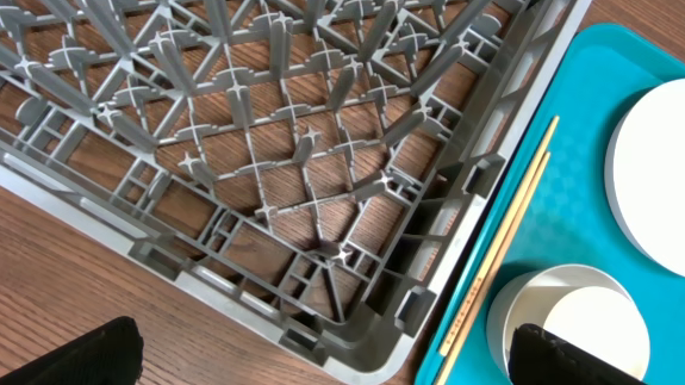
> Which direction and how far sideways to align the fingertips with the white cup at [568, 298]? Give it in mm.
159 millimetres to the right
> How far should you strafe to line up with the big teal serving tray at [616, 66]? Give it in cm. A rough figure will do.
28 centimetres to the right
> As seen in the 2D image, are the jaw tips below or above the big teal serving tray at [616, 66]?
below
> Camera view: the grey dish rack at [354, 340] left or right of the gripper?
right
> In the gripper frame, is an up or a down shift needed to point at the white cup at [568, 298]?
down
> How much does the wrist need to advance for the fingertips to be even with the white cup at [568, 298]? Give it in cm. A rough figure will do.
around 13 centimetres
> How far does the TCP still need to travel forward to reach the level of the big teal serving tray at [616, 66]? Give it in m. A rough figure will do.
around 0.32 metres
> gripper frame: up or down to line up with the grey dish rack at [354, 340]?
down
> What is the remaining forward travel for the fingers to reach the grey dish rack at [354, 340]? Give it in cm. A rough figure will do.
around 13 centimetres
